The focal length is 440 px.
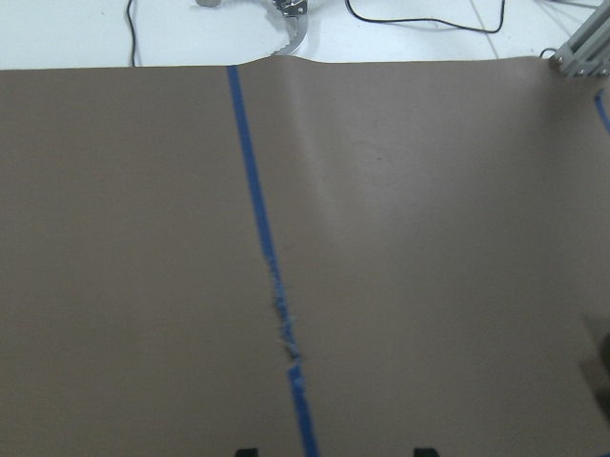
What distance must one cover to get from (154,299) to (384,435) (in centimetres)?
19.4

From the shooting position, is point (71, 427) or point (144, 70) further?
point (144, 70)

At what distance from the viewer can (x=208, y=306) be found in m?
0.333

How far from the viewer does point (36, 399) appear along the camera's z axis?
29.0 cm

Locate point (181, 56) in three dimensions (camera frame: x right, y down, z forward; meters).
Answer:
(-0.153, -0.215, 0.546)

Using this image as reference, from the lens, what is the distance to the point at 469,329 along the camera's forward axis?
360mm

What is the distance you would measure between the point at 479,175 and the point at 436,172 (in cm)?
4.5

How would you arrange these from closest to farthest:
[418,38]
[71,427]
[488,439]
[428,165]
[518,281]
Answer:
1. [71,427]
2. [488,439]
3. [518,281]
4. [428,165]
5. [418,38]

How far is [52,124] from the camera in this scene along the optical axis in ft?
1.217

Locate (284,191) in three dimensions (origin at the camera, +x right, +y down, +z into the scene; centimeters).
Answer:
(-1.8, -3.4, 38.3)

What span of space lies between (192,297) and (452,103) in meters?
0.324

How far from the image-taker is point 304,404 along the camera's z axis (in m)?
0.317

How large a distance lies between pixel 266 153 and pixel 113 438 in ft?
0.813

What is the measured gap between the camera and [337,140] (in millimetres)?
415

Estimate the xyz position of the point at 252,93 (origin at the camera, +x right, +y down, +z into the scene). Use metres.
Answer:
(-0.050, -0.130, 0.418)

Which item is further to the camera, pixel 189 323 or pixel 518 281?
pixel 518 281

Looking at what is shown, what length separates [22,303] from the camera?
0.312 meters

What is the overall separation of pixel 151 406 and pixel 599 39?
21.23 inches

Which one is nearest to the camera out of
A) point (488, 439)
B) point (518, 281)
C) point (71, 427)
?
point (71, 427)

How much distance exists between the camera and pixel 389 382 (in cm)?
33.3

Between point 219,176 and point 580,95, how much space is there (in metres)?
0.414

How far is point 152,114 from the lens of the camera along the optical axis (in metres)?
0.391

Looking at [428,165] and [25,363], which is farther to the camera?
[428,165]
